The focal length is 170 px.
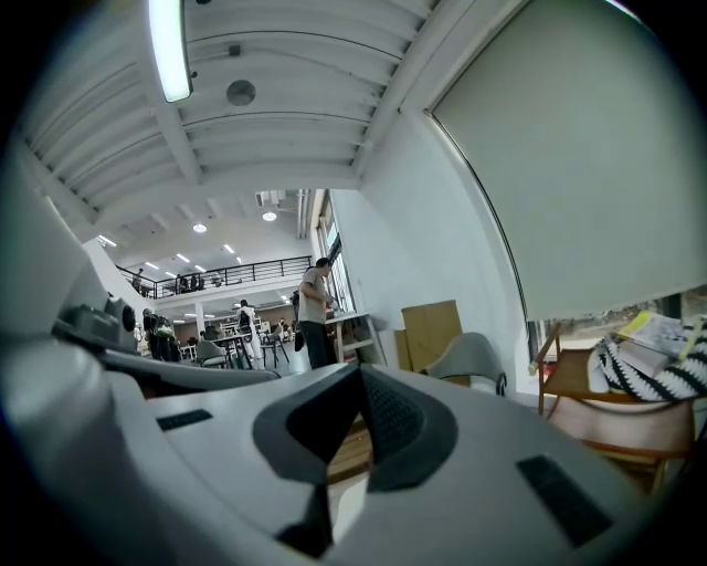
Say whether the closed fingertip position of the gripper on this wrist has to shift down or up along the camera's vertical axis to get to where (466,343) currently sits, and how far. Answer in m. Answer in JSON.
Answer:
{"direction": "down", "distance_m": 0.322}

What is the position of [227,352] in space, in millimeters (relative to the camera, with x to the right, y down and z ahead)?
(-2237, 1167, 2241)

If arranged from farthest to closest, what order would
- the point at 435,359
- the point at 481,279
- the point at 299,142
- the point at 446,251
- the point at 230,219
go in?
the point at 230,219 → the point at 299,142 → the point at 435,359 → the point at 446,251 → the point at 481,279

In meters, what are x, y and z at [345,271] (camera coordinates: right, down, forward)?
(-0.350, -0.292, 4.090)

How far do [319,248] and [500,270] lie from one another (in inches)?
215.55

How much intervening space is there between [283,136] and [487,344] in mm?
2443

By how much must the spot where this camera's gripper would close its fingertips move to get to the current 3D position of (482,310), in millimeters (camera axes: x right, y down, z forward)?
(742, 108, 745)

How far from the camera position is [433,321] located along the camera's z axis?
1.212 meters

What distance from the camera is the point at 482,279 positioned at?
83.5 cm

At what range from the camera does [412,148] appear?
1116 mm

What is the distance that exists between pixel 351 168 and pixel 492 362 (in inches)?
96.37

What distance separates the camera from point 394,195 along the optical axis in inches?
57.08

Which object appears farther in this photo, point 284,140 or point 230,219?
point 230,219

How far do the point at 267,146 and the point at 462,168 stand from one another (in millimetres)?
1851

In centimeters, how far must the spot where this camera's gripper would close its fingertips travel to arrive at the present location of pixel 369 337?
194.3

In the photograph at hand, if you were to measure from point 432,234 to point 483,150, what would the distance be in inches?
27.80

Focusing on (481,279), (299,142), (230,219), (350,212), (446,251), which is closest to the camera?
(481,279)

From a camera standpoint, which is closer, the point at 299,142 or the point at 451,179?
the point at 451,179

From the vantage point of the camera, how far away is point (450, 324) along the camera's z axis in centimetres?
107.3

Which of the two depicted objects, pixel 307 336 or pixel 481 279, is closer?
pixel 481 279

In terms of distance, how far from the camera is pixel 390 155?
137.0cm

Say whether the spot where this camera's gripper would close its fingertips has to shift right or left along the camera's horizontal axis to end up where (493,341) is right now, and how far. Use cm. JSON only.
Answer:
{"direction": "right", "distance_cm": 79.0}

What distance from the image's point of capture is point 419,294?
4.485 ft

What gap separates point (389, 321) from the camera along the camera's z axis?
1898 mm

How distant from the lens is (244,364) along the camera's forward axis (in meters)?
2.873

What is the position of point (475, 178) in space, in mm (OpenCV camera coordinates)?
(799, -720, 887)

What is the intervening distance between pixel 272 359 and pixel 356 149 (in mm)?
4090
